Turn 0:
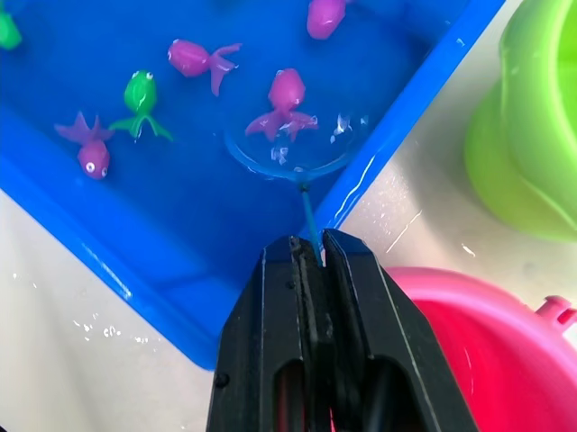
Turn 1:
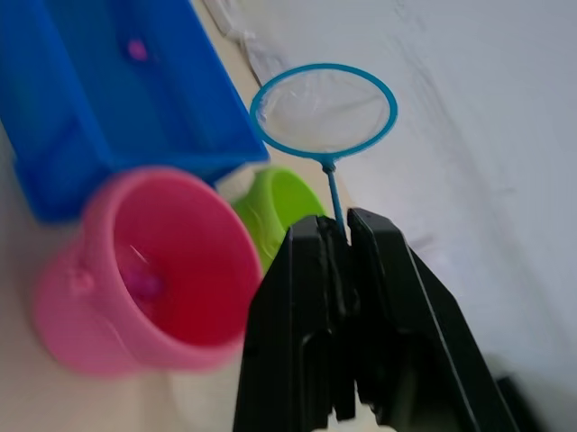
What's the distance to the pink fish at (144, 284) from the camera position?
Approx. 23.5 cm
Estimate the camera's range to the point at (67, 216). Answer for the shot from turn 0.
Approx. 12.7 cm
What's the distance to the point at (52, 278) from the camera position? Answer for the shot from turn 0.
Approx. 21.6 cm
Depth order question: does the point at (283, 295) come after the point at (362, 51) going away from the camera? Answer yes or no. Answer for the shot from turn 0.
No
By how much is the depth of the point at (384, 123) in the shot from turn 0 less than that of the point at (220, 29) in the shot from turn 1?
47.4 cm
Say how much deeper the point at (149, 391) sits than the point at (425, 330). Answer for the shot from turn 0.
Approx. 14.2 cm
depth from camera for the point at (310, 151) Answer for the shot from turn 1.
Approx. 17.0 cm
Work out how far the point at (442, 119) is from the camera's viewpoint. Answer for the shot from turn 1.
Approx. 70.8 cm
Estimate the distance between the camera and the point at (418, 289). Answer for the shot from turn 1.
Approx. 6.3 cm
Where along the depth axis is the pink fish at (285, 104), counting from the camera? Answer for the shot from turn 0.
Approx. 18.0 cm
